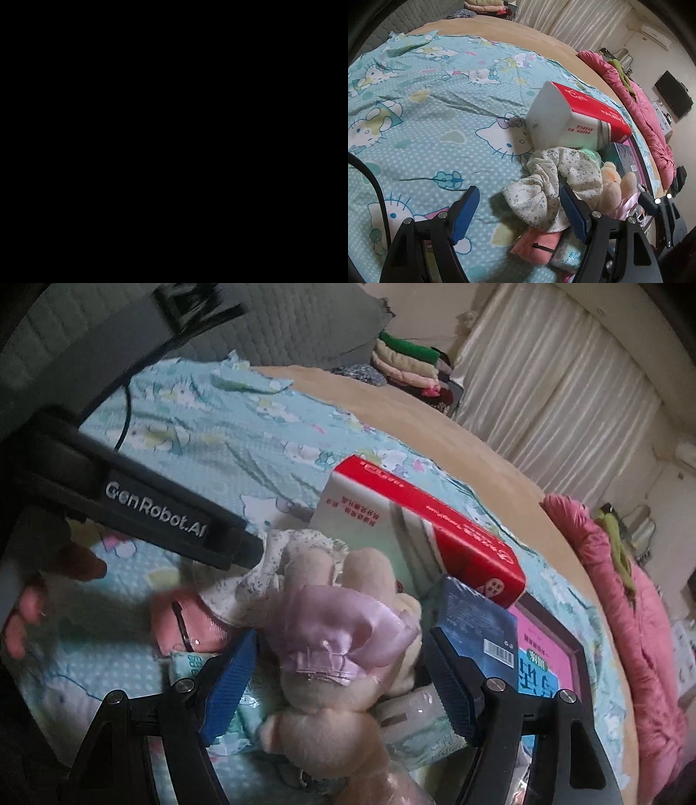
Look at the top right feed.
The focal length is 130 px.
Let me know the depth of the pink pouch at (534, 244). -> I'd estimate 10.5cm.
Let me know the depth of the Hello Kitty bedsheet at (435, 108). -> I'd estimate 14.6cm.
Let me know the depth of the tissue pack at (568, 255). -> I'd estimate 9.8cm.
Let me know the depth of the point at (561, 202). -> I'd estimate 10.7cm.
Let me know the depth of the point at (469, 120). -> I'd estimate 16.2cm.
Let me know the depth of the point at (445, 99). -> I'd estimate 15.6cm.
